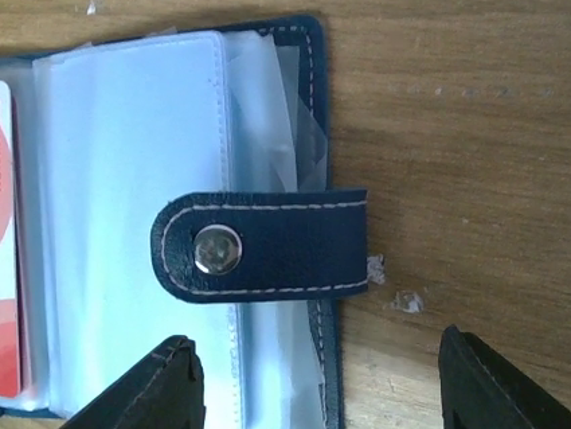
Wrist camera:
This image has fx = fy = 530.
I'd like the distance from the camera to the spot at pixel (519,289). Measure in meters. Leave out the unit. 0.111
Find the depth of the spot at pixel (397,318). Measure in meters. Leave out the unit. 0.121
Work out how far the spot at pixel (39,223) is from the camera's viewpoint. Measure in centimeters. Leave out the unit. 14.2
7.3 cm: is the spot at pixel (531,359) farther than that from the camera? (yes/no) Yes.
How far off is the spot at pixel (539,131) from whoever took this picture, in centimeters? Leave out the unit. 10.6
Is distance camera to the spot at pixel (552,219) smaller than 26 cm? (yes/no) Yes.
